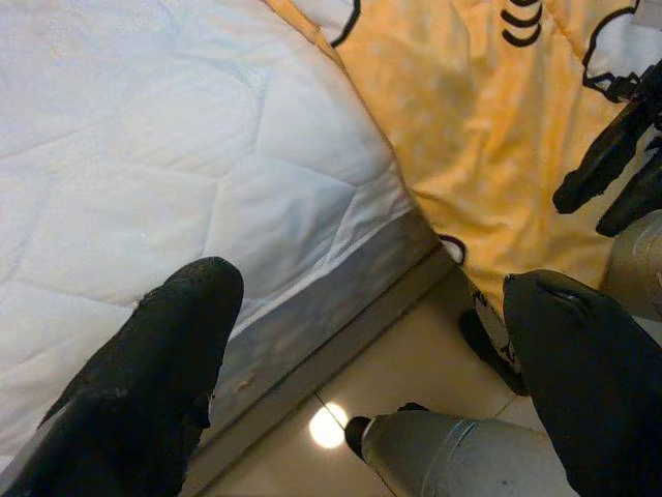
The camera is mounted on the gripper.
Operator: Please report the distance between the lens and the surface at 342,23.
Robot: Somewhere near 35.1 centimetres.
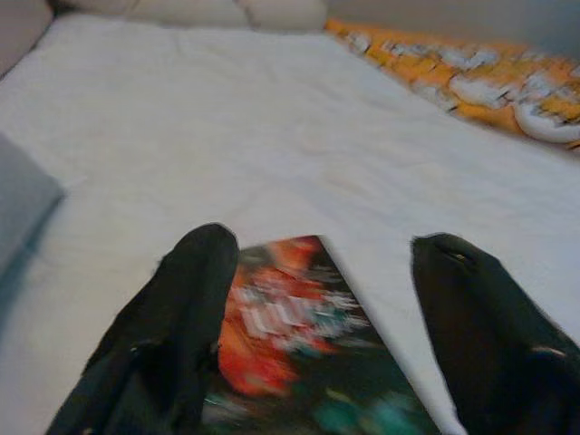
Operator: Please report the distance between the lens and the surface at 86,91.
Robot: Somewhere near 55.4 centimetres.
